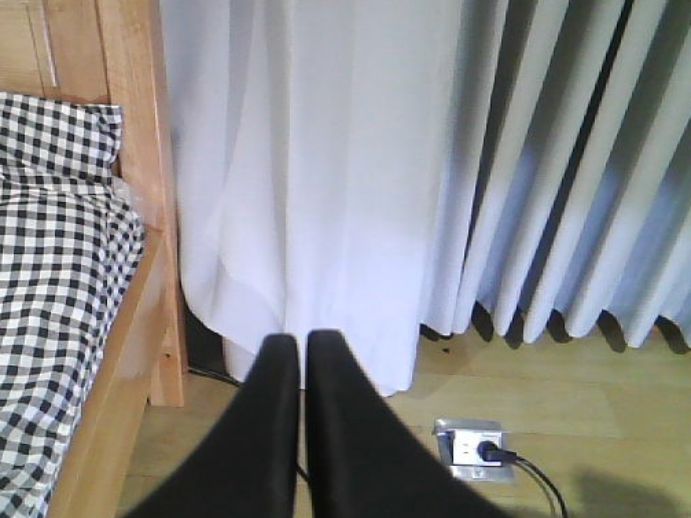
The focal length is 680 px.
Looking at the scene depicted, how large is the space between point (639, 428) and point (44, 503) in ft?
3.600

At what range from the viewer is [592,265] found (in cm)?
135.4

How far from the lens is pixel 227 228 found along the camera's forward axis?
1079 mm

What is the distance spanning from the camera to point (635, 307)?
142.6cm

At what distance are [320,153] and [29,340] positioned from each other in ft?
1.641

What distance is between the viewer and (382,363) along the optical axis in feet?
4.081

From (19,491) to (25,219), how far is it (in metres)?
0.324

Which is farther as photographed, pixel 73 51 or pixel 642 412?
pixel 642 412

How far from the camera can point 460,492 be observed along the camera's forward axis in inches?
2.94

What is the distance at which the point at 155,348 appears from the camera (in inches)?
40.21

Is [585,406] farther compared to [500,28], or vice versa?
[585,406]

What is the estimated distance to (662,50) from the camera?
3.683 ft

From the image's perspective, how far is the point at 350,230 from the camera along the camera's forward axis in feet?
3.606

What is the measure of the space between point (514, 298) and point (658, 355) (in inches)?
14.18

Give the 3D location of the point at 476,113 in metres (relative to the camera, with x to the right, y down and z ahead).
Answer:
(0.213, -0.238, 1.114)

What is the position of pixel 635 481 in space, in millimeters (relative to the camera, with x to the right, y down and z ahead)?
(498, 382, 1255)

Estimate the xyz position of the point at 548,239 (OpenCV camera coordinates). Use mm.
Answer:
(383, -38, 1321)

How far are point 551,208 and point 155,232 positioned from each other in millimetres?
715

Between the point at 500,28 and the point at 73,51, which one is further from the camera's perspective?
the point at 500,28

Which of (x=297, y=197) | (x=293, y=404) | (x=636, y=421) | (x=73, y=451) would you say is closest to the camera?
(x=293, y=404)

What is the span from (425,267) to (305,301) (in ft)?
0.672

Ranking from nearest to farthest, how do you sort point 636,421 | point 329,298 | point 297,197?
1. point 297,197
2. point 329,298
3. point 636,421

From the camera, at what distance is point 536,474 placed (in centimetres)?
124.2
